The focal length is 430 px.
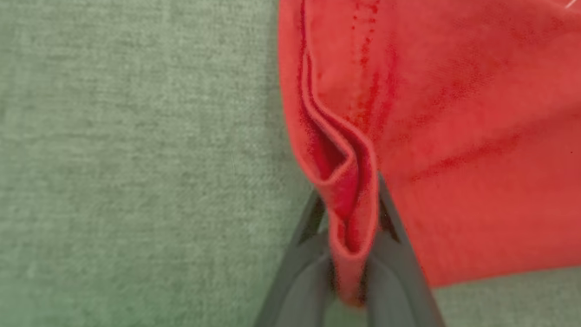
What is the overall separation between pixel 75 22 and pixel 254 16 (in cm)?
4.4

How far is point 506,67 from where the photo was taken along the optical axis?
11.8cm

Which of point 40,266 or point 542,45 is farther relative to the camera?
point 542,45

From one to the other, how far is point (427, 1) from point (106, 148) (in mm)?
95

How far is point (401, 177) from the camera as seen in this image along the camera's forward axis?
10.5 centimetres

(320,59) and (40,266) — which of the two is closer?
(40,266)

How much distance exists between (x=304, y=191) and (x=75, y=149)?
52 millimetres

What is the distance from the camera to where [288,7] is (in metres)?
0.118

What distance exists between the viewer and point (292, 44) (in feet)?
0.370

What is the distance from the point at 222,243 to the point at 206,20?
5.9 centimetres

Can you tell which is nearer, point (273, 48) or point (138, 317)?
point (138, 317)

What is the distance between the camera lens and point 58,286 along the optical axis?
91 mm

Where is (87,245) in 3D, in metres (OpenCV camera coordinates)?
(-0.043, 0.017, 0.094)

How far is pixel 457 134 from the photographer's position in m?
0.110

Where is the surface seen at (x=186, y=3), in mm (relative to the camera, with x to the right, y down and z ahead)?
(-27, -43, 116)

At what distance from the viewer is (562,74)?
11.7cm

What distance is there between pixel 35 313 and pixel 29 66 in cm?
5.6

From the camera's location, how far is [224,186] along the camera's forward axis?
101 millimetres

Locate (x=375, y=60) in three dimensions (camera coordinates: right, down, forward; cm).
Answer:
(2.3, -2.8, 11.4)

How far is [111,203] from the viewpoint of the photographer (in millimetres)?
97

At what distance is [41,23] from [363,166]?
8.6 cm
